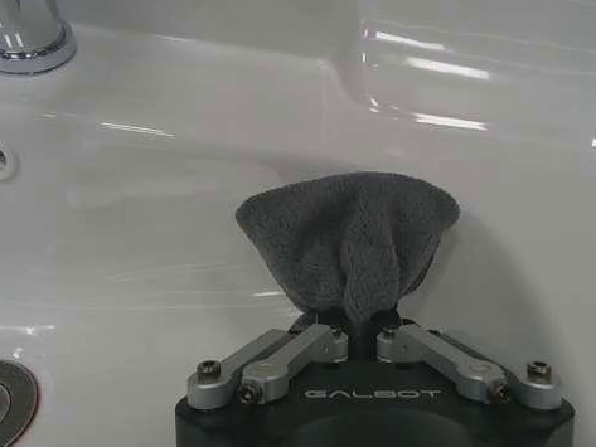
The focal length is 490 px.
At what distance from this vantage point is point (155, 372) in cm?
28.6

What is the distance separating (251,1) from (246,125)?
0.267 feet

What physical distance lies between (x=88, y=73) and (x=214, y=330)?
16.2 centimetres

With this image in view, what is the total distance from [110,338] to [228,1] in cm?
21.1

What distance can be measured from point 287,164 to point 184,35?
0.12 m

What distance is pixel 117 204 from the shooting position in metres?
0.28

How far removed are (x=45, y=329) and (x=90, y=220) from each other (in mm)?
73

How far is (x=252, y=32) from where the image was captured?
0.997 ft

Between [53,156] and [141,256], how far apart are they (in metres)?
0.07

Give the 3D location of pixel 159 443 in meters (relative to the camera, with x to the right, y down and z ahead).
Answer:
(-0.073, 0.117, 0.269)

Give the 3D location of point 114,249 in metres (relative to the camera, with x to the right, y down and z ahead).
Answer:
(-0.105, 0.015, 0.290)

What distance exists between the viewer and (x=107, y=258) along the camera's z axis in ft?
0.96

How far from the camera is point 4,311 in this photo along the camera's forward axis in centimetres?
29.6

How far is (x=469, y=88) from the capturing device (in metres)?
0.29

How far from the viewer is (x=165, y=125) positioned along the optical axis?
0.869 feet

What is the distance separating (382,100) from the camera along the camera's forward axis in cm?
29.2

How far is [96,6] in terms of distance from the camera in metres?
0.29

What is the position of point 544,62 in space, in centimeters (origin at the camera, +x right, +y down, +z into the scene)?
(15.5, -10.1, 29.3)
